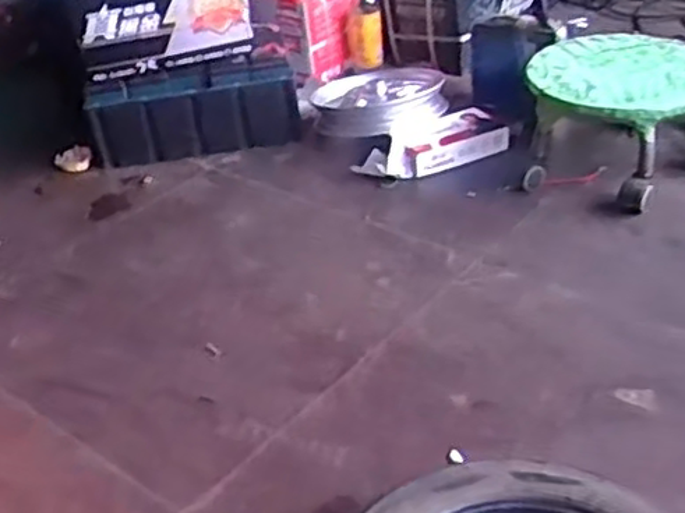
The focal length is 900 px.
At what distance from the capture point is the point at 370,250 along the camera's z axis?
1.423 meters

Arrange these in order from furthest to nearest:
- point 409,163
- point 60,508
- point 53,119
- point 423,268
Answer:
point 53,119, point 409,163, point 423,268, point 60,508

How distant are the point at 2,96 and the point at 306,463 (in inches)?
46.02

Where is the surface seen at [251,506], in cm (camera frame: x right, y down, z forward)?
(-9.8, 27.1, 97.6)

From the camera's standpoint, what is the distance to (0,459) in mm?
1088

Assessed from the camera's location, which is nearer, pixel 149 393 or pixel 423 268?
pixel 149 393

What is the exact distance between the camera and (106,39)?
1602 millimetres

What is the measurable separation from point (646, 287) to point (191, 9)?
36.25 inches

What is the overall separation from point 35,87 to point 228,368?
917 millimetres

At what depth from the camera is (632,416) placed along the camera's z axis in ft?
3.417

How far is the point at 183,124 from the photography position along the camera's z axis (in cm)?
169.7

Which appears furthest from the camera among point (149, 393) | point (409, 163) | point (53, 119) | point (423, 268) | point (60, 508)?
point (53, 119)

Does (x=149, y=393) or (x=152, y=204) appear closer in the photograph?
(x=149, y=393)

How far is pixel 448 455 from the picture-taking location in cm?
100.4

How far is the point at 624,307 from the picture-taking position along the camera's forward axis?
128.1 centimetres

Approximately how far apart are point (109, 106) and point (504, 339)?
88.7cm

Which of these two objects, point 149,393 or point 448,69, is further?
point 448,69

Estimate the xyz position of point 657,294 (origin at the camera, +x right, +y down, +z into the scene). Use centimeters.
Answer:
(44.2, 5.4, 126.1)

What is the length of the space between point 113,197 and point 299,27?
0.559 meters

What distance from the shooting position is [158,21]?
1.609 m

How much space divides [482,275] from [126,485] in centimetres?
59.7

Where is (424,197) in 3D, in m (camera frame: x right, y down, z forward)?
(0.140, -0.101, 1.535)

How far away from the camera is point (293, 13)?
188.4 centimetres
